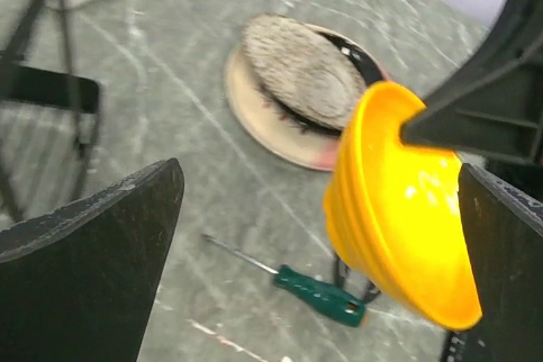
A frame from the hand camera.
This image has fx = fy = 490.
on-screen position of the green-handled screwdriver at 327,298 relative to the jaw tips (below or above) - below
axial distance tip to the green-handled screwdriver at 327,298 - 6.3 cm
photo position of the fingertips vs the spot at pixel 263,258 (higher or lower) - higher
